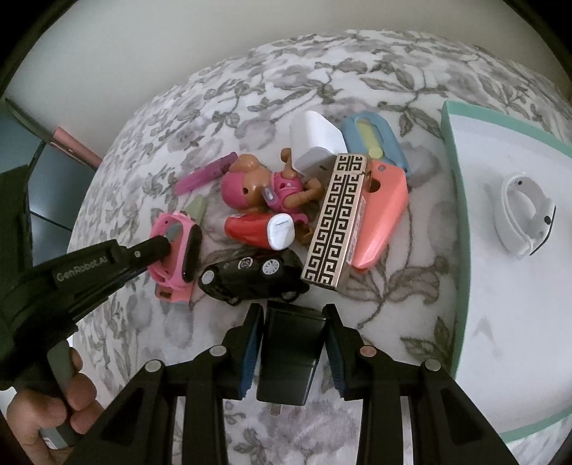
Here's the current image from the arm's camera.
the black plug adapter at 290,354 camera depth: 0.10 m
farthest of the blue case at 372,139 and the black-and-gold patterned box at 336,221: the blue case
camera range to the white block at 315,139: 0.12 m
